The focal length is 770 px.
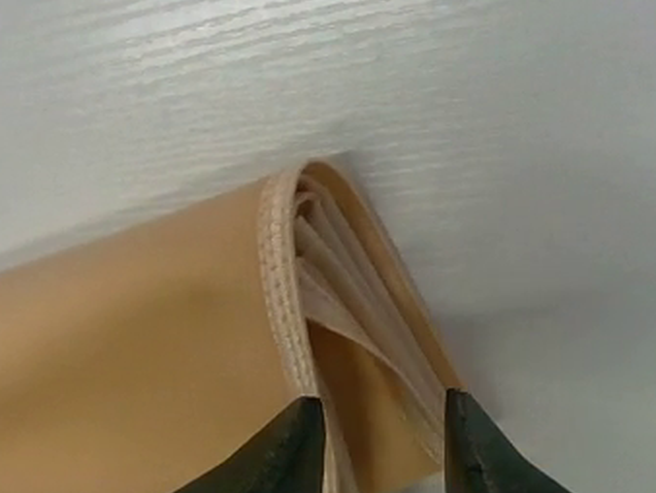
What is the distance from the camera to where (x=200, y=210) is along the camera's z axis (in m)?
0.180

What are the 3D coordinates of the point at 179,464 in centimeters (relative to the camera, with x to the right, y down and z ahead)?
(-3.7, 5.5, 19.4)

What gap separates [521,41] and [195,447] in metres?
0.121

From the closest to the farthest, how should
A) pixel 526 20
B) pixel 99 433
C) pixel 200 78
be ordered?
1. pixel 526 20
2. pixel 200 78
3. pixel 99 433

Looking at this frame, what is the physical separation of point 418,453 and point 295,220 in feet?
0.202

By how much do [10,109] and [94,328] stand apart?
5.7cm

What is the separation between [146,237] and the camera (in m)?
0.184

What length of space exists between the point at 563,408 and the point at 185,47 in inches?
4.67

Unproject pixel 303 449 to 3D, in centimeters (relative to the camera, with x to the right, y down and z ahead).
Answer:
(-0.4, 3.1, 11.7)

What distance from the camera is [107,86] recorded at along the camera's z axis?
0.612 feet

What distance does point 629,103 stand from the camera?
0.151 m

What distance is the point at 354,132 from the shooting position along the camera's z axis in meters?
0.171

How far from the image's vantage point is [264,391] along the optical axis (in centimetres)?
17.6

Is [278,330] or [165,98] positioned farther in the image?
[165,98]

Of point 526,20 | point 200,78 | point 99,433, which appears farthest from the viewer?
point 99,433

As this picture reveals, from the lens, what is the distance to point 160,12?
0.177 meters

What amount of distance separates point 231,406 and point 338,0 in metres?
0.093

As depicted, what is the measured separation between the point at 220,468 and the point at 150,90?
0.347 feet

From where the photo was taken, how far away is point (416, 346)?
17.3cm

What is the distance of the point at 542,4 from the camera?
0.151m

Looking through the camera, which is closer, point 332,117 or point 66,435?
point 332,117

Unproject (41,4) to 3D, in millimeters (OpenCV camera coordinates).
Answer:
(-64, -54, 186)

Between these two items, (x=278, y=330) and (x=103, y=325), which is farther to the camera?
(x=103, y=325)
